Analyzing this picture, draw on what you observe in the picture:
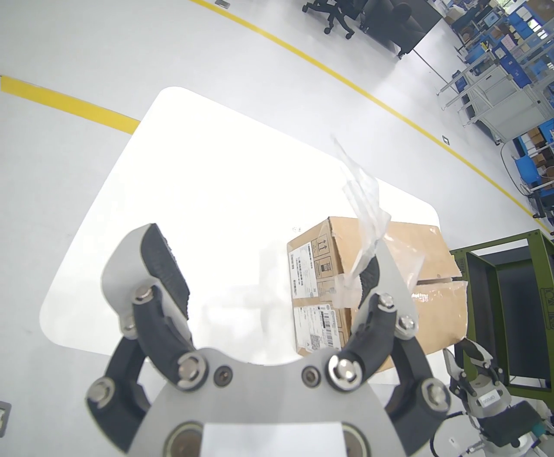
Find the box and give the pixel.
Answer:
(401, 242)

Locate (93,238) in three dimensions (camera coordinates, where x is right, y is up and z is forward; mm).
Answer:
(-305, -13, 346)

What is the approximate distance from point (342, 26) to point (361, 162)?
6.795 ft

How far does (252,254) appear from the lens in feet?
1.473

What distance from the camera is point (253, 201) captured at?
0.488 metres

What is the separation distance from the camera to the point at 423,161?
211.8 centimetres

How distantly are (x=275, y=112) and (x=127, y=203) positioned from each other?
4.652 ft

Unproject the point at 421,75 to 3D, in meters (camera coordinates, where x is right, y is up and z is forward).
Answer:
(2.291, 2.332, 2.898)

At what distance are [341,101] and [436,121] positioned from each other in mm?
1700

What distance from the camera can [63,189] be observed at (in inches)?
33.30

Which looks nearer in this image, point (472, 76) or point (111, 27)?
point (111, 27)

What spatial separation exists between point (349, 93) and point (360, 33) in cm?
146.2

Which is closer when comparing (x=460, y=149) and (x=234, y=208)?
(x=234, y=208)

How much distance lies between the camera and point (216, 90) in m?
1.349

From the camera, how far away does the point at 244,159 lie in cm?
51.1

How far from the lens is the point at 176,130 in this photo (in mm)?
466

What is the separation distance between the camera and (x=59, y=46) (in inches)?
39.81

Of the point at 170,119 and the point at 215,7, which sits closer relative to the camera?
the point at 170,119
